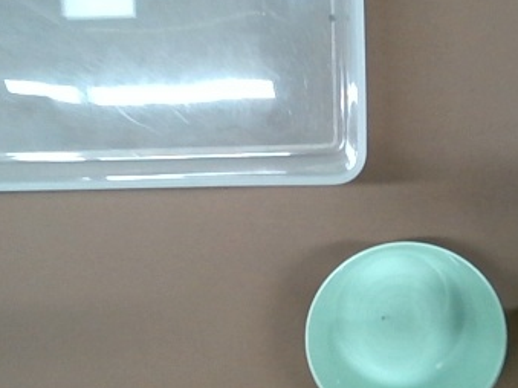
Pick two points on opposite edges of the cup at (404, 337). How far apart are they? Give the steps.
Actual size ≈ 12.2 cm
Endpoints: (306, 337), (506, 337)
Size in pixels = 506 − 306 = 200 px
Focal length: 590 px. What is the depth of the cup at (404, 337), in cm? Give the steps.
Depth = focal length × actual size ÷ size in pixels = 590 × 12.2 ÷ 200 = 36.0 cm
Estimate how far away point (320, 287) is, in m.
0.39
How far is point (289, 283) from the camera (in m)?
0.39
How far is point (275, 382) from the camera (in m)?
0.40
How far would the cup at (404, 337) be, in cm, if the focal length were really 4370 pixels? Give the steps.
Depth = focal length × actual size ÷ size in pixels = 4370 × 12.2 ÷ 200 = 266.6 cm
